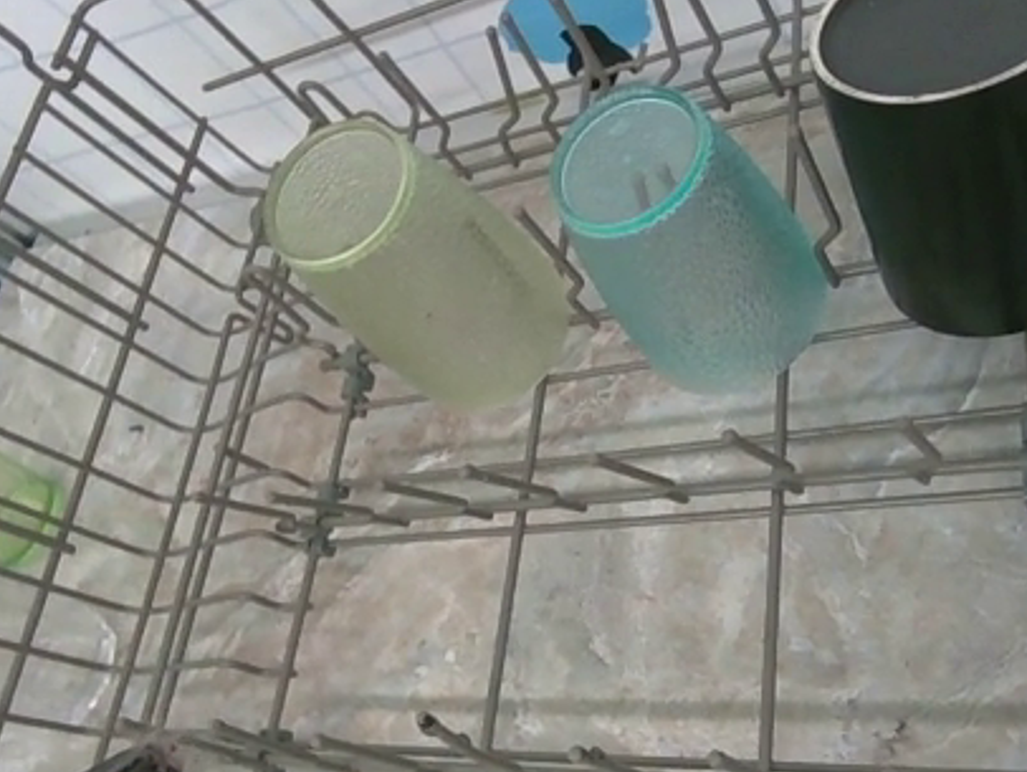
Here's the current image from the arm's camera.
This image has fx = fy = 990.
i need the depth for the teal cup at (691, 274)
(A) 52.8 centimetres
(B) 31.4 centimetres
(B)
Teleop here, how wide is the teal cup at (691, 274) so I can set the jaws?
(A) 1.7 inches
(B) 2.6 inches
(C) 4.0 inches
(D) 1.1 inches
(B)
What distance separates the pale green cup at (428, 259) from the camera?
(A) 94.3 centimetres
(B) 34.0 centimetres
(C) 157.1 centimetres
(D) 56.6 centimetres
(B)
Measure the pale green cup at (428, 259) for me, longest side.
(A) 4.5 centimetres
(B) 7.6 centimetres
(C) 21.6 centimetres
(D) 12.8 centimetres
(D)
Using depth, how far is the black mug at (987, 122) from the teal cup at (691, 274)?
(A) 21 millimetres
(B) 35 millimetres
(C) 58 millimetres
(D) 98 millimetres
(D)
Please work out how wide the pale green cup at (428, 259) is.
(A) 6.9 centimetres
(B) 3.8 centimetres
(A)
